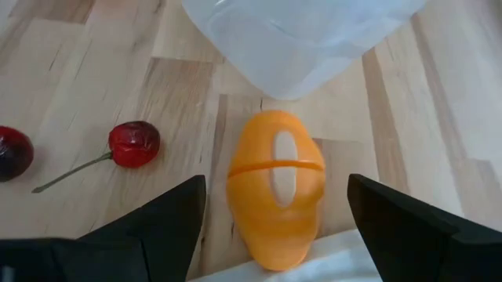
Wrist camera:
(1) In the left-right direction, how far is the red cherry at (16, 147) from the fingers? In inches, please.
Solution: 4.4 in left
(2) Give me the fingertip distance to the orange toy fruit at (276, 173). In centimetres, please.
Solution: 1.4 cm
